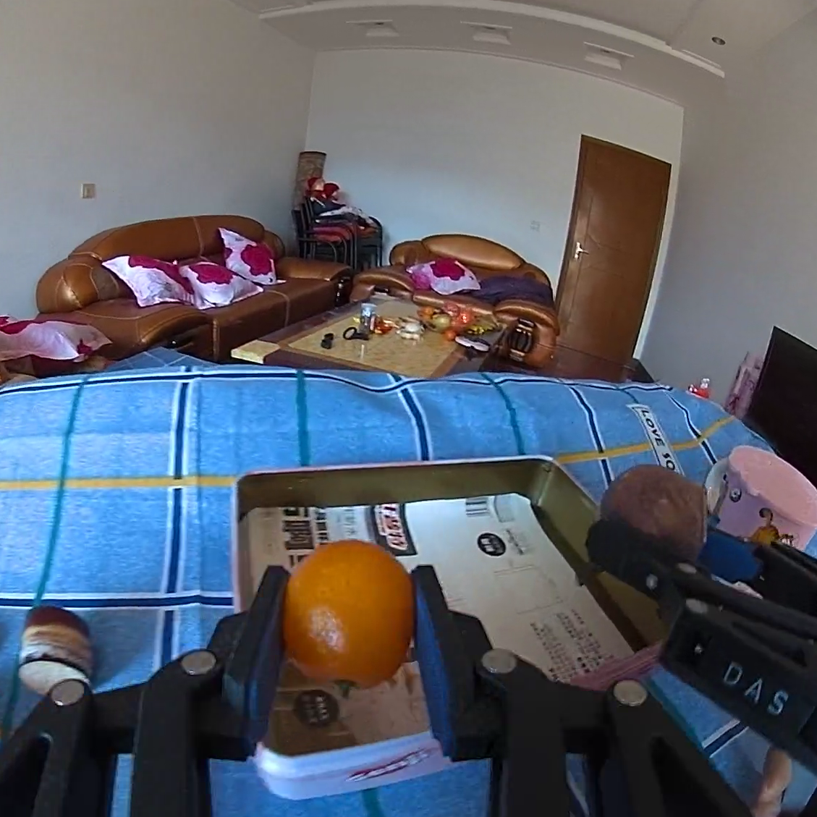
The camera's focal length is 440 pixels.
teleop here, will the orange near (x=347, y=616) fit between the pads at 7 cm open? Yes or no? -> yes
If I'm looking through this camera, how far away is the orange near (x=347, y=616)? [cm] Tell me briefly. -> The distance from the camera to the orange near (x=347, y=616) is 9.5 cm.
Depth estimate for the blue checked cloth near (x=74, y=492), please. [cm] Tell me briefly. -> The camera is separated from the blue checked cloth near (x=74, y=492) by 23.5 cm.
